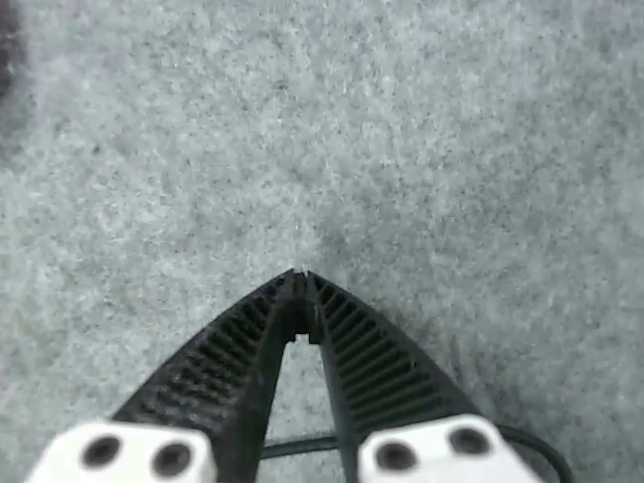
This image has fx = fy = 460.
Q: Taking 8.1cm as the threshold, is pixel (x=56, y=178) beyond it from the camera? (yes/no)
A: yes
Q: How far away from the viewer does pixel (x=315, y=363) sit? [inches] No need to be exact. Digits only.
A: 6
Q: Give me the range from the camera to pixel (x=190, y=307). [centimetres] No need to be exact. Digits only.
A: 14
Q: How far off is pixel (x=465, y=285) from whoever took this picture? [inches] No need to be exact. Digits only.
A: 5
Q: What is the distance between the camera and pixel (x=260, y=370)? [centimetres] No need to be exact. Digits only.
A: 10
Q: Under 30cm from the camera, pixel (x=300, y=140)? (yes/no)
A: yes
